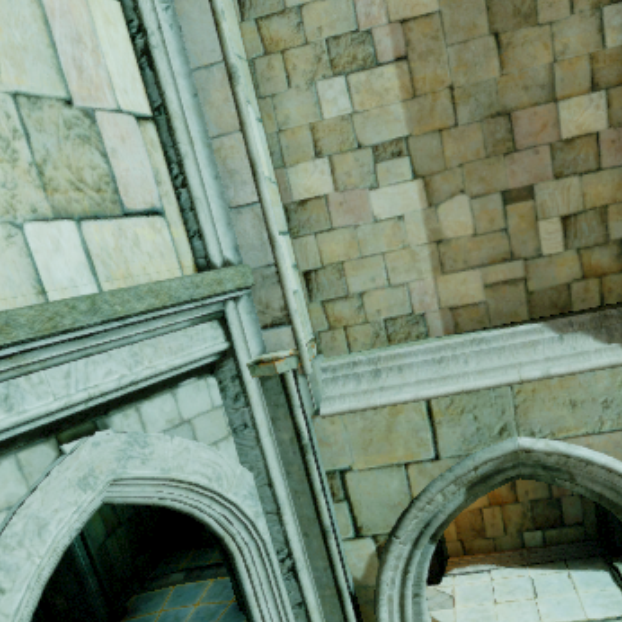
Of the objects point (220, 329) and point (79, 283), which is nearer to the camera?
point (79, 283)

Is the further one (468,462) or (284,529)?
(284,529)

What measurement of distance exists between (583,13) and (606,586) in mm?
9544

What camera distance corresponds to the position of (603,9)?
16.5 feet

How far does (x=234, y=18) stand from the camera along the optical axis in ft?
18.5

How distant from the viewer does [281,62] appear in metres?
5.68

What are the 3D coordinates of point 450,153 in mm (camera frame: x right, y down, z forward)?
(1302, -1390, 5437)

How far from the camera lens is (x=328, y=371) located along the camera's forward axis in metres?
5.68

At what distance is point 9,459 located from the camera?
12.8ft

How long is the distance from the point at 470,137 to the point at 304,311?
2.21 metres

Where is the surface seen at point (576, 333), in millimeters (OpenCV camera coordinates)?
(2441, 213, 5048)

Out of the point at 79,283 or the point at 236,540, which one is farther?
the point at 236,540

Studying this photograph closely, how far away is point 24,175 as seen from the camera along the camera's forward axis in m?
4.27

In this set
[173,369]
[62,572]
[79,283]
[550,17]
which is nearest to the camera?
[79,283]

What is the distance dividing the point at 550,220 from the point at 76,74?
13.1ft

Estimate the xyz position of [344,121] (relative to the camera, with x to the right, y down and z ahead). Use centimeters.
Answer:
(35, -167, 562)

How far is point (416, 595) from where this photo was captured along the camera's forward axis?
568cm

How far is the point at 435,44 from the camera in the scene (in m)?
5.37

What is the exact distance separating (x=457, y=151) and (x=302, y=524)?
3.82 meters

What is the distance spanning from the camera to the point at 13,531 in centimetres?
374

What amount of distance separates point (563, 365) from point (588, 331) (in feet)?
1.40

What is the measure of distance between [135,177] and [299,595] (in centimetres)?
413

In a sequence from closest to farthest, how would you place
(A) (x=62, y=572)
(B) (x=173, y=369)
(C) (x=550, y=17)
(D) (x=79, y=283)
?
(D) (x=79, y=283)
(B) (x=173, y=369)
(C) (x=550, y=17)
(A) (x=62, y=572)
